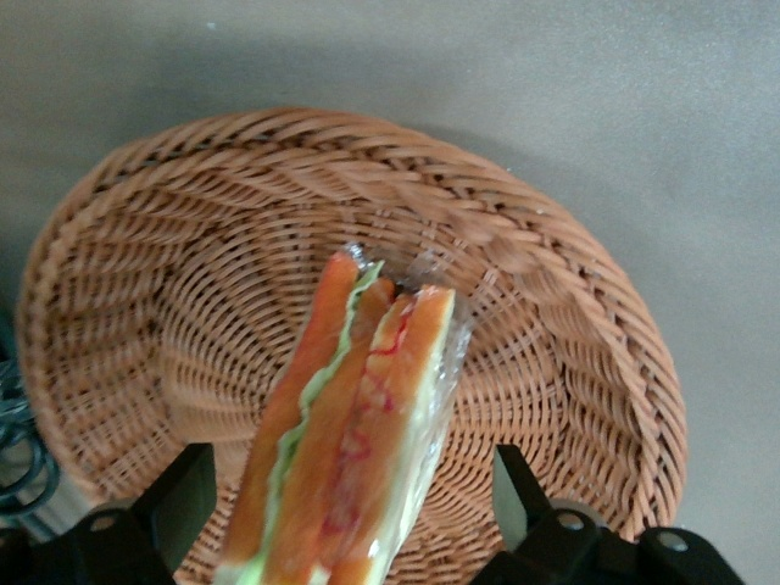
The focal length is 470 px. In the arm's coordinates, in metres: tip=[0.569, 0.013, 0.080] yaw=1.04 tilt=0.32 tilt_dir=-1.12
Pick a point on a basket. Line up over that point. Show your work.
Basket: pixel (221, 244)
Going straight down, the gripper lands at: (358, 450)
Error right in the image ~ -0.079 m
Error up in the image ~ 0.048 m
Image right, in the arm's axes = (cos(yaw), sin(yaw)) = (cos(1.04), sin(1.04)) = (0.506, 0.862)
Image up, in the arm's axes = (-sin(yaw), cos(yaw)) = (-0.862, 0.506)
Move = error right * image right + error up * image up = -0.079 * (0.506, 0.862) + 0.048 * (-0.862, 0.506) = (-0.081, -0.044) m
New position = tip + move = (0.569, 0.013) + (-0.081, -0.044) = (0.488, -0.031) m
Distance to move = sqrt((-0.081)**2 + (-0.044)**2) = 0.092 m
Lined up before the move (within 0.02 m)? 0.092 >= 0.02, so no
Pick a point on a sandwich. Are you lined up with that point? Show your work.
Sandwich: pixel (354, 428)
Going straight down, the gripper lands at: (358, 450)
Error right in the image ~ 0.001 m
Error up in the image ~ 0.012 m
Image right, in the arm's axes = (cos(yaw), sin(yaw)) = (cos(1.04), sin(1.04)) = (0.506, 0.862)
Image up, in the arm's axes = (-sin(yaw), cos(yaw)) = (-0.862, 0.506)
Move = error right * image right + error up * image up = 0.001 * (0.506, 0.862) + 0.012 * (-0.862, 0.506) = (-0.010, 0.007) m
New position = tip + move = (0.569, 0.013) + (-0.010, 0.007) = (0.559, 0.020) m
Distance to move = sqrt((-0.010)**2 + 0.007**2) = 0.012 m
Lined up (within 0.02 m)? 0.012 < 0.02, so yes
